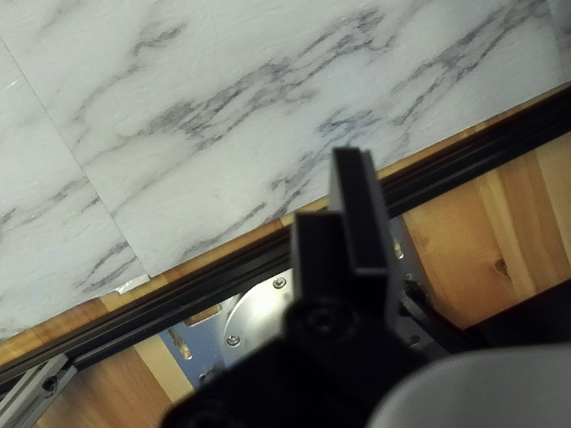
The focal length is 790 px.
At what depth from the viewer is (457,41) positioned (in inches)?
19.54

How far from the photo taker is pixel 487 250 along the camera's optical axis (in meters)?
0.59

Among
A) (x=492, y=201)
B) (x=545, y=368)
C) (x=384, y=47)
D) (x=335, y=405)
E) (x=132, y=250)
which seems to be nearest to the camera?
(x=545, y=368)

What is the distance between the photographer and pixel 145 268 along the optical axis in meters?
0.53

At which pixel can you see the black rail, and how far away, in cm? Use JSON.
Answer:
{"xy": [518, 141], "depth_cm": 53.7}

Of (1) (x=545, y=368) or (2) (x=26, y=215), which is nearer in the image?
(1) (x=545, y=368)

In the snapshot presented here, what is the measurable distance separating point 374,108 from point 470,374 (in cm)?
43.8

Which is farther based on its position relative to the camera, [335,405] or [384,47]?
[384,47]

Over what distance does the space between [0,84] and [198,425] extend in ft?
1.30

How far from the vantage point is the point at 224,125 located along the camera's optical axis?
0.49 metres

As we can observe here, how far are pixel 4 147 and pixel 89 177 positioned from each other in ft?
0.18

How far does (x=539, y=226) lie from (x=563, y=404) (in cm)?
54.1

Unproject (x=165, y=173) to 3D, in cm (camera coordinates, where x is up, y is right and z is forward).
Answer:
(2.6, -7.6, 49.8)

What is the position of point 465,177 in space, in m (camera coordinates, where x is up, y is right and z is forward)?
(0.025, 0.121, 0.540)

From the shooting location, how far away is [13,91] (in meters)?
0.45

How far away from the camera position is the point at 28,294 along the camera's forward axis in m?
0.52

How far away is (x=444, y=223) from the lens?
57.2 cm

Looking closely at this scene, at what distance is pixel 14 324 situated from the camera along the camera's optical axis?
529 mm
